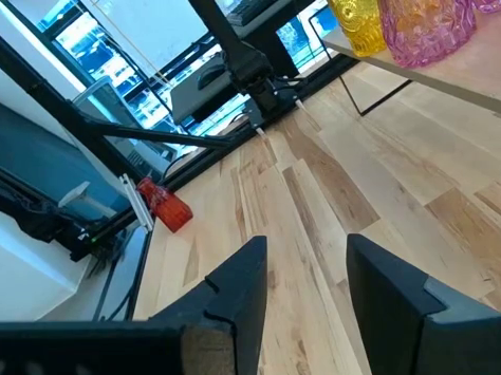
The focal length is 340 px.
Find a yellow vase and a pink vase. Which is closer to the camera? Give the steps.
Yellow vase: at (366, 25), depth ≈ 34.4 cm
Pink vase: at (429, 25), depth ≈ 26.5 cm
Comparison: 26.5 < 34.4
Closer: pink vase
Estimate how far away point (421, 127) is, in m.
0.469
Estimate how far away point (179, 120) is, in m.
1.134
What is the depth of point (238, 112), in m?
0.978
